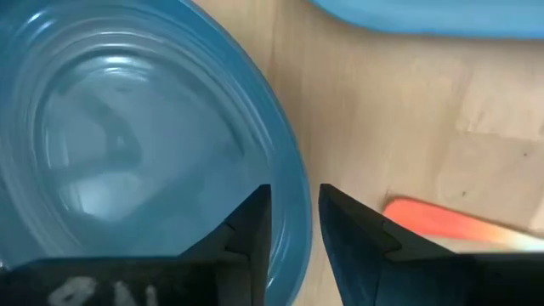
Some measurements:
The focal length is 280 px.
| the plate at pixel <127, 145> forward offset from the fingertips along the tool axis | 3 inches. |
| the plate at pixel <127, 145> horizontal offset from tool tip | Left 4 inches. |
